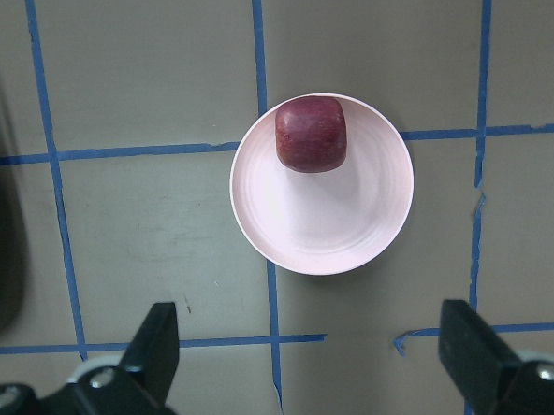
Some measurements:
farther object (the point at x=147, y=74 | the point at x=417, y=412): the point at x=417, y=412
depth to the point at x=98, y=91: 47.5 cm
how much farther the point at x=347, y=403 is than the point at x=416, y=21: 9.5 cm
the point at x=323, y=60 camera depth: 46.7 cm
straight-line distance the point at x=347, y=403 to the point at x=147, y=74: 46.1 cm
